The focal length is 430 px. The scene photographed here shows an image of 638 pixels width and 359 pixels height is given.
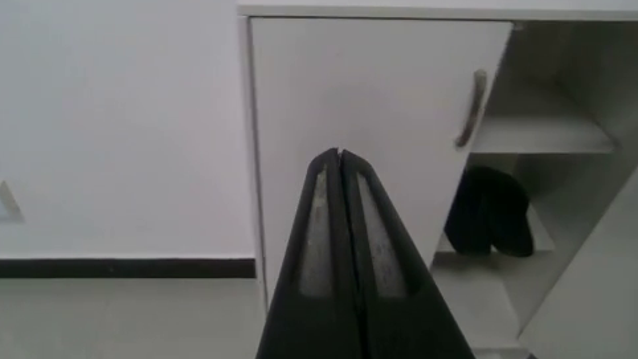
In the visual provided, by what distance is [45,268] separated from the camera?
38.82 inches

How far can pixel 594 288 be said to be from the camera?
2.156 feet

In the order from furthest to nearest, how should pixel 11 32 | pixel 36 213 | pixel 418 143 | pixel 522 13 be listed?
pixel 36 213 > pixel 11 32 > pixel 418 143 > pixel 522 13

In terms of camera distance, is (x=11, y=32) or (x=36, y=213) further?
(x=36, y=213)

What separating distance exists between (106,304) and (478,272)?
2.744 feet

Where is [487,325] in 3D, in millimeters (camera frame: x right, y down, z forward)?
(329, 285, 856)

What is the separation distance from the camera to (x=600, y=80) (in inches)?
25.07

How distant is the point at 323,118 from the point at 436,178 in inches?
6.44

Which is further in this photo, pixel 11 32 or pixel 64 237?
pixel 64 237

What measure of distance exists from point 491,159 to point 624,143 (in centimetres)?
27.7

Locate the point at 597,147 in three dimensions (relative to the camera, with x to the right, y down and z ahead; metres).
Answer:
(0.377, -0.043, 0.598)

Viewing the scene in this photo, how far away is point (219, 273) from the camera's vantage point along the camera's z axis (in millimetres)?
1026

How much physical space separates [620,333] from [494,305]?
0.252 m

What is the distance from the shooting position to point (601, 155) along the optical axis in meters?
0.630

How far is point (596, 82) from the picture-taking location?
25.45 inches

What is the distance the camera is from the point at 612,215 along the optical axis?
0.593 m

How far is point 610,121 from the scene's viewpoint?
2.014 ft

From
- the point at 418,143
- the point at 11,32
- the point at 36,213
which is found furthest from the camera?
the point at 36,213

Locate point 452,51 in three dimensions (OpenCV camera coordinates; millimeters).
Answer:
(123, -120, 410)

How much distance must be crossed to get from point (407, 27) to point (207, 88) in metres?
0.422

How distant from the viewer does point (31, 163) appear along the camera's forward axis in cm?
79.9

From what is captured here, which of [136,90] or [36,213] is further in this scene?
[36,213]

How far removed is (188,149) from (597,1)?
643 mm
